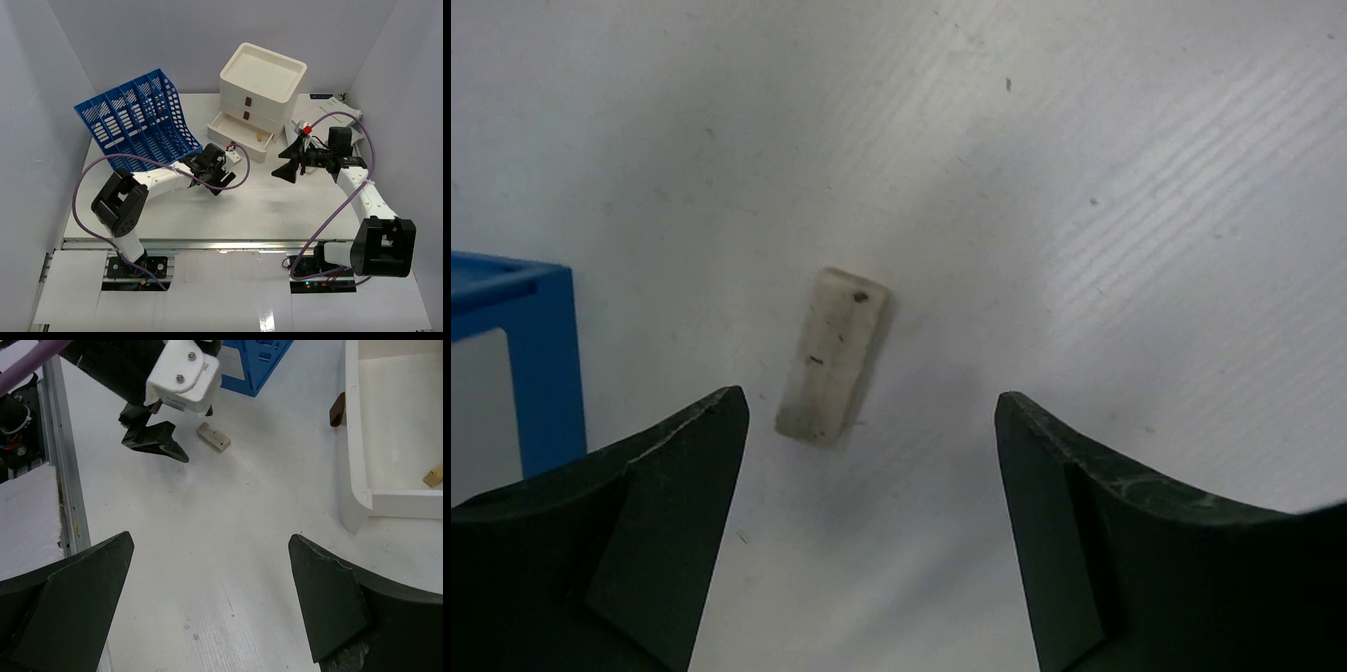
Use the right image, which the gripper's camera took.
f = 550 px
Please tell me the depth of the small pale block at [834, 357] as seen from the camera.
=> 16.3 centimeters
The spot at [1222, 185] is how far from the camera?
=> 14.5 centimeters
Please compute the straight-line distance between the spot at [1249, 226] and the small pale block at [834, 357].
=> 12.0 centimeters
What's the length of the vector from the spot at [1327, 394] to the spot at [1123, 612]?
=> 13.3 centimeters
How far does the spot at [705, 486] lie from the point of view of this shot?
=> 11.9 centimeters
